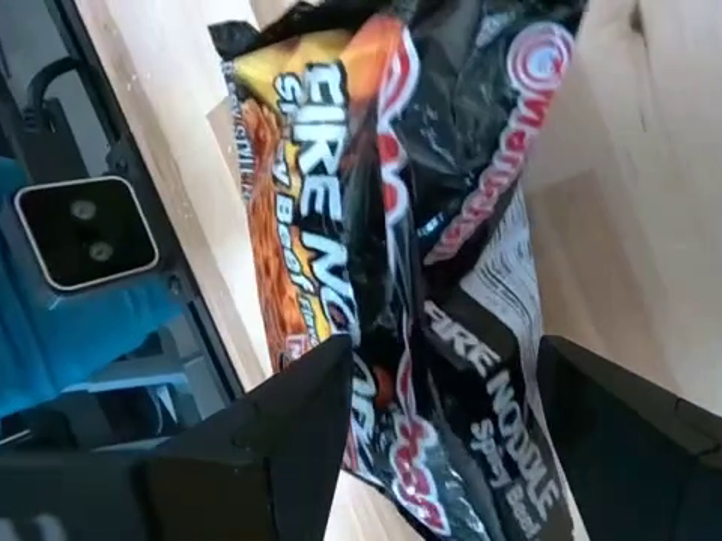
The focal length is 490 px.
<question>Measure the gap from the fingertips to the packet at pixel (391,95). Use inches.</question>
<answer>2.2 in, roughly.</answer>
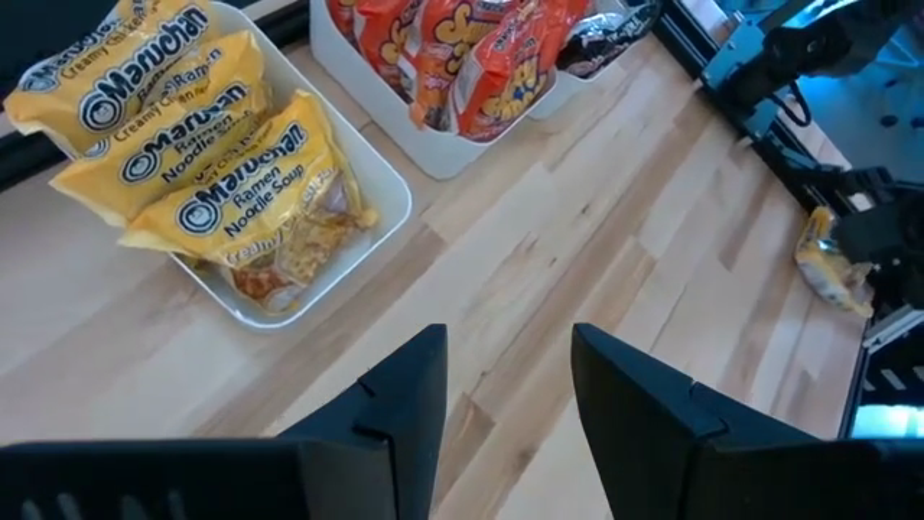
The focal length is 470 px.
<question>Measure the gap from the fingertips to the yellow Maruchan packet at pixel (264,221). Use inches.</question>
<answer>9.2 in, roughly.</answer>
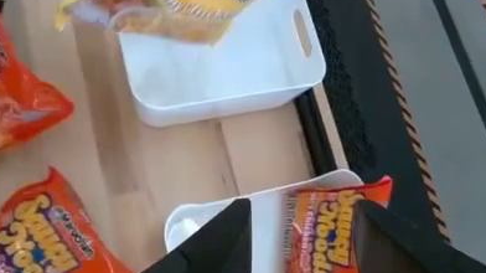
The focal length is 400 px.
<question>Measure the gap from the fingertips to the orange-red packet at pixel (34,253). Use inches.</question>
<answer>11.3 in, roughly.</answer>
